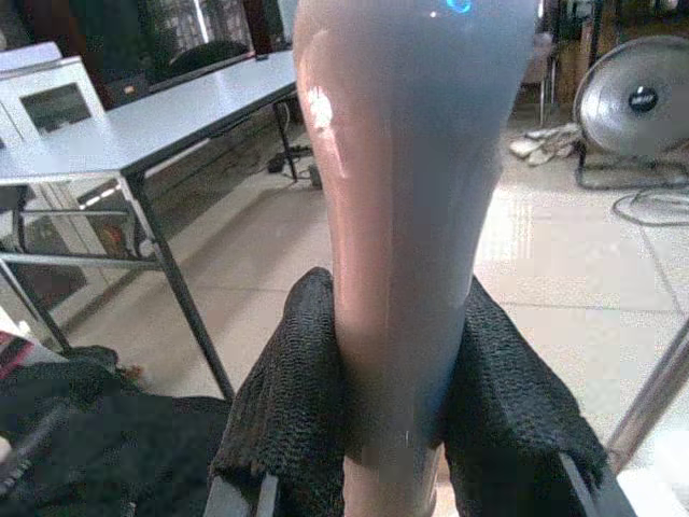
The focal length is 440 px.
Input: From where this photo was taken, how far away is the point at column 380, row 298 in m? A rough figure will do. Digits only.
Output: 0.06
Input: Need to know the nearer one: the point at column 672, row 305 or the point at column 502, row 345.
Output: point at column 502, row 345
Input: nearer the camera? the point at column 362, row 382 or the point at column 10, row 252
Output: point at column 362, row 382
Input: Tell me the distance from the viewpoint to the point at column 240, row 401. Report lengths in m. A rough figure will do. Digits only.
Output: 0.07
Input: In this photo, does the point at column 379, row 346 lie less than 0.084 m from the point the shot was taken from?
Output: Yes
